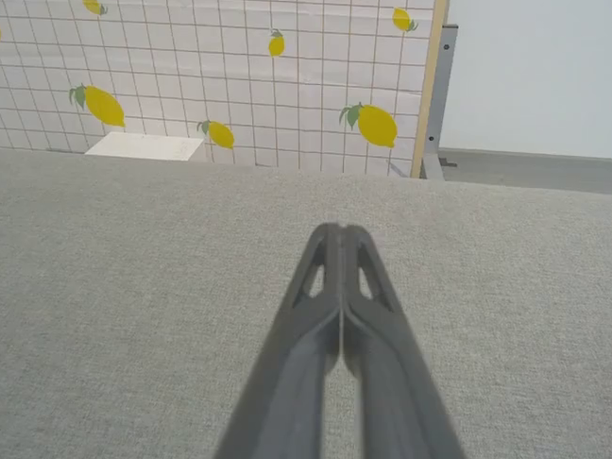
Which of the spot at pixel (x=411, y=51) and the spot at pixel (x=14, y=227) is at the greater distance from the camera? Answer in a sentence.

In terms of distance to the camera, between the spot at pixel (x=411, y=51) and the spot at pixel (x=14, y=227) the larger belongs to the spot at pixel (x=411, y=51).

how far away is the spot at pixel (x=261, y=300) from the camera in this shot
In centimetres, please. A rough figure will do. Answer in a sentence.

The depth of the spot at pixel (x=261, y=300) is 30 centimeters.

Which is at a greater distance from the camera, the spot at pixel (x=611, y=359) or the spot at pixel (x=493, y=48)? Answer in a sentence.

Ranking the spot at pixel (x=611, y=359) and the spot at pixel (x=493, y=48) by depth, the farther comes out as the spot at pixel (x=493, y=48).

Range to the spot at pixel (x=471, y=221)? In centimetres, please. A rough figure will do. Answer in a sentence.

The image puts the spot at pixel (x=471, y=221) at a depth of 38 centimeters.

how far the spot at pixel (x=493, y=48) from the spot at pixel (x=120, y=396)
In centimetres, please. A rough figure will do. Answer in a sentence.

A straight line from the spot at pixel (x=493, y=48) to the spot at pixel (x=120, y=396) would be 87 centimeters long.

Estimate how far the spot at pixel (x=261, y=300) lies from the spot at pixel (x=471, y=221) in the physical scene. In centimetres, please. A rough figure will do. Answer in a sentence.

Between the spot at pixel (x=471, y=221) and the spot at pixel (x=261, y=300), the distance is 19 centimeters.

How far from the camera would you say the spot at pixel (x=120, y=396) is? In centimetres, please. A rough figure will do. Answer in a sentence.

From the lens, the spot at pixel (x=120, y=396) is about 25 centimeters away.

